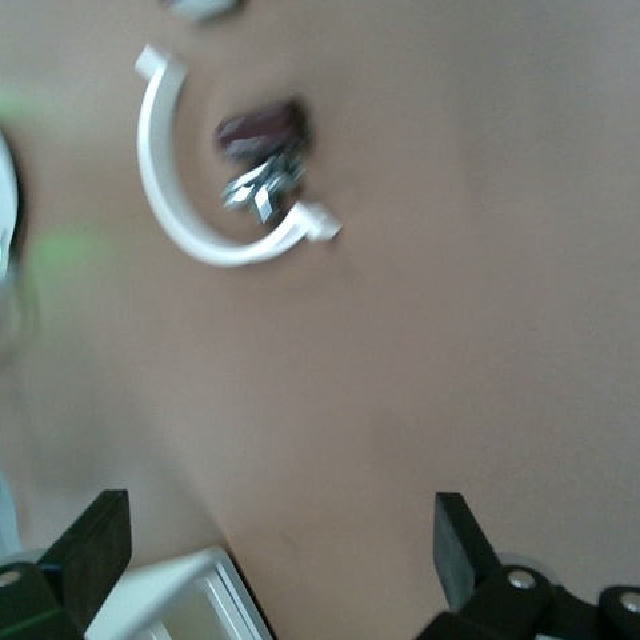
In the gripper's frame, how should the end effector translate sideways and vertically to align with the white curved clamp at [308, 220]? 6 mm right, 114 mm up
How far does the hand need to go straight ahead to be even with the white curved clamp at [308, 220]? 174 mm
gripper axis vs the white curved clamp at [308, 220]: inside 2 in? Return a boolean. false
